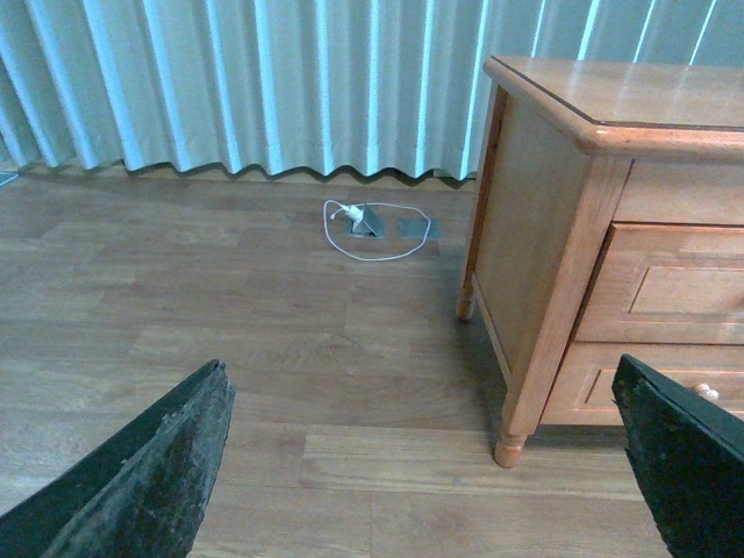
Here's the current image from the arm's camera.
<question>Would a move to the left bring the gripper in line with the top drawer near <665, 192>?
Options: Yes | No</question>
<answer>No</answer>
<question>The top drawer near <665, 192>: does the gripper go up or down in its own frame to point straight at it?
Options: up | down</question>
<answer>down</answer>
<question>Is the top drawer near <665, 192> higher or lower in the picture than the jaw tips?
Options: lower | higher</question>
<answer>higher</answer>
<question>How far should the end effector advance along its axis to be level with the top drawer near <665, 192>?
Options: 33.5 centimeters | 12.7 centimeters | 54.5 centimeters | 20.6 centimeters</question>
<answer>33.5 centimeters</answer>
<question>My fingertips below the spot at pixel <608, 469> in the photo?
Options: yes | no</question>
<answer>no</answer>
